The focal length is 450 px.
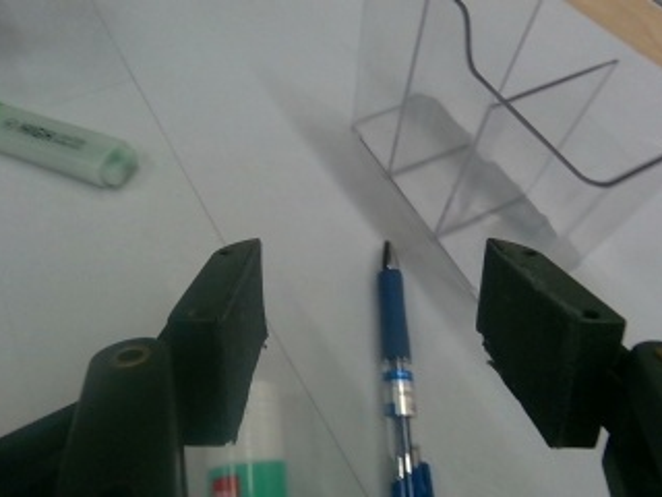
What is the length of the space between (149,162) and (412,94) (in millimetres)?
137

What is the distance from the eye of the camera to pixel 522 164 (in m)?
0.14

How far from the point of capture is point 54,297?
191mm

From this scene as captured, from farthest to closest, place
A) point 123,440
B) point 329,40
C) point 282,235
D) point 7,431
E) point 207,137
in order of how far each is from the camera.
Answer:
point 329,40 > point 207,137 > point 282,235 > point 7,431 > point 123,440

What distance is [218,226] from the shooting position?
213 millimetres

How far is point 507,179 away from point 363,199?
86 millimetres

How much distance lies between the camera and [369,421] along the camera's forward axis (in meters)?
0.17

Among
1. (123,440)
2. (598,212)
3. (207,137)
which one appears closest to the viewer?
(123,440)

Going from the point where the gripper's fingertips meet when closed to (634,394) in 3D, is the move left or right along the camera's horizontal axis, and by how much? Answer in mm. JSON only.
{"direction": "right", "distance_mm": 34}

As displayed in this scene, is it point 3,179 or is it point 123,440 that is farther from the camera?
point 3,179

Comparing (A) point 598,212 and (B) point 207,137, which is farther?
(B) point 207,137

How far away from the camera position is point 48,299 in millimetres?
190

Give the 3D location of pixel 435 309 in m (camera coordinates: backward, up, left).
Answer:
(-0.195, -0.026, -0.045)

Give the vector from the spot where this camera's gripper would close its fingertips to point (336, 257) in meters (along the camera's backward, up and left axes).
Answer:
(-0.094, 0.002, 0.007)

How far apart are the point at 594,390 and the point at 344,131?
0.20 m

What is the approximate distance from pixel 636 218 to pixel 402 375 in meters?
0.15

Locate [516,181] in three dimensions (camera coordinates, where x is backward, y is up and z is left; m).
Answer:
(-0.146, 0.022, -0.060)

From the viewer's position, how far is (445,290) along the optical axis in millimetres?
200

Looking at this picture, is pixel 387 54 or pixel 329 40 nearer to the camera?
pixel 387 54

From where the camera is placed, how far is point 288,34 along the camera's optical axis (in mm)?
291

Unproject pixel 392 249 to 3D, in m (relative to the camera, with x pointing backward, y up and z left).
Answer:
(-0.201, 0.000, -0.027)

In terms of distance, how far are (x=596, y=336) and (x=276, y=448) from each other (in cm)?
10.9

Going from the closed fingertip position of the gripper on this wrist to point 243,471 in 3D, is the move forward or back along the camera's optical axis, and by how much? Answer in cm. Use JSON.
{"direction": "forward", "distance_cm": 2.4}

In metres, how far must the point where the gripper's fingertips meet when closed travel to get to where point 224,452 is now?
0.08

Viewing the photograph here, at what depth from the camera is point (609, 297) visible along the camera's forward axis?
0.660ft

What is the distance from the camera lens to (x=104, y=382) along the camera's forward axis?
61 millimetres

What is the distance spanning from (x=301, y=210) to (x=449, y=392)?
0.11 meters
